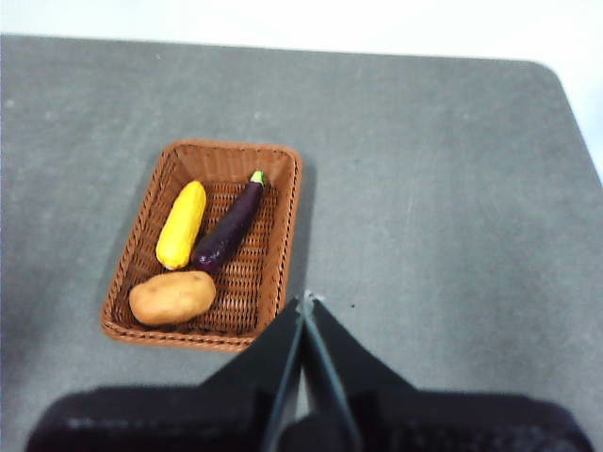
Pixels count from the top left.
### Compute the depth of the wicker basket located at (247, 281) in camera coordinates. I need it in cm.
~53.2 centimetres

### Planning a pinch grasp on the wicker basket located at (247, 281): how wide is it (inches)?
~7.4 inches

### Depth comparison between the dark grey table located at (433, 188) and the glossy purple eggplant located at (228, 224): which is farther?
the dark grey table

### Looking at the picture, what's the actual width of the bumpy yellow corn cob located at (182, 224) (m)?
~0.042 metres

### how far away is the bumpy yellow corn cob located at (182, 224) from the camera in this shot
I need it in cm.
~52.2 centimetres

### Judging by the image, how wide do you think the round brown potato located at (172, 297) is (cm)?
~5.8 centimetres

